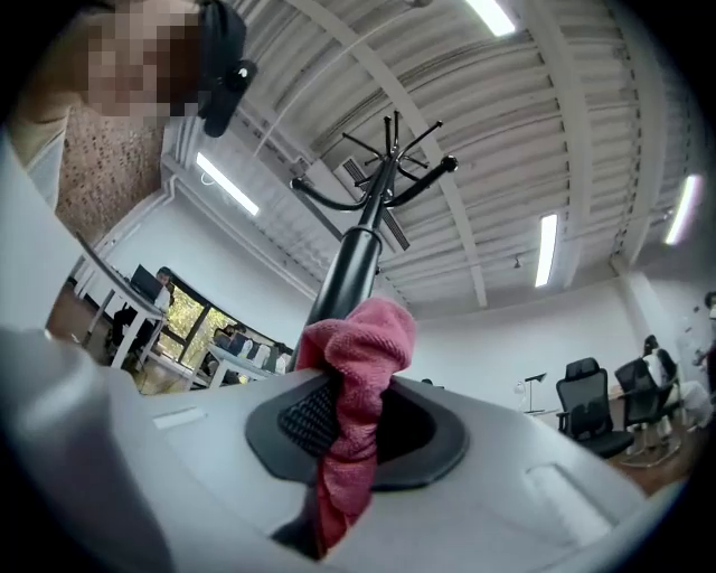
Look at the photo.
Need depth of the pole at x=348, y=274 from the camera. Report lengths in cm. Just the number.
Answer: 15.9
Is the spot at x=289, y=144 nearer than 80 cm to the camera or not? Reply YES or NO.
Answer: NO
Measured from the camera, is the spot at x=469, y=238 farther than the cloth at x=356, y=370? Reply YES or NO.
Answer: YES
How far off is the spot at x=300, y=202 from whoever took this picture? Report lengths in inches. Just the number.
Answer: 79.4
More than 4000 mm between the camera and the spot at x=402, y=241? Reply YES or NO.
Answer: NO
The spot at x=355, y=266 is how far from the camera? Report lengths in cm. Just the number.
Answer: 16.6
